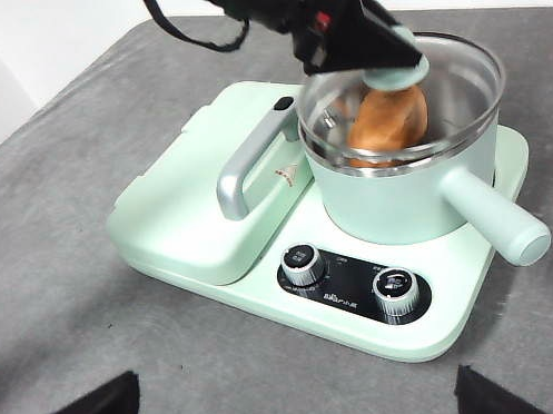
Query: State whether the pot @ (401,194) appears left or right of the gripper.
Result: right
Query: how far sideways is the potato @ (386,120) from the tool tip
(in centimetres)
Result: right by 7.2 cm
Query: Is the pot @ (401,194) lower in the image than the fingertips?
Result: no
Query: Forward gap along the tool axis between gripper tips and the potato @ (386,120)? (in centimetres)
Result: 31.4 cm
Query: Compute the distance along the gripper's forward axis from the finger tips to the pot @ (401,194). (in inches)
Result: 10.5 in
